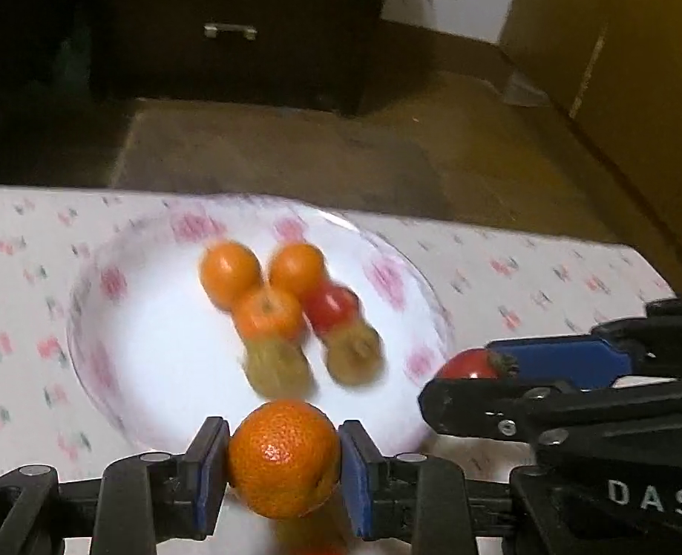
<question>Compute the depth of the spot at pixel (646, 267) in camera coordinates. I need it in inches. Digits only.</question>
<answer>16</answer>
<question>Can you tell if the spot at pixel (594, 372) is more than 2.9 in away from the camera? Yes or no?</question>
<answer>Yes</answer>
<question>Compute the depth of the spot at pixel (671, 198) in camera coordinates. I need it in inches. Digits only.</question>
<answer>33</answer>
<question>Which is farther away in this picture, the spot at pixel (318, 400) or the spot at pixel (36, 517)?</question>
<answer>spot at pixel (318, 400)</answer>
<question>How far does the camera sit from the spot at pixel (220, 336), in inches? Digits only.</question>
<answer>11</answer>
<question>What's the straight distance from the spot at pixel (646, 267) over to the spot at pixel (594, 372), in inches? Digits only.</question>
<answer>12</answer>
